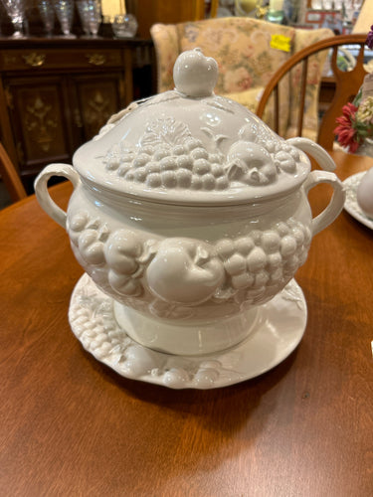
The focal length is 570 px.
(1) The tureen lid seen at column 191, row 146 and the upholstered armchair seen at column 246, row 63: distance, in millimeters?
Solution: Approx. 1918 millimeters.
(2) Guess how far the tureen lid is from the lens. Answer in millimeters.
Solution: Approx. 596 millimeters.
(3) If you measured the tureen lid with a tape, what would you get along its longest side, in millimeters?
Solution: Approx. 237 millimeters.
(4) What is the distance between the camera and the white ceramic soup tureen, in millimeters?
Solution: Approx. 580 millimeters.
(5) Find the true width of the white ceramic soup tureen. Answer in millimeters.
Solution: Approx. 348 millimeters.
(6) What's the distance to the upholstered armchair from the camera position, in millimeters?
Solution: Approx. 2379 millimeters.
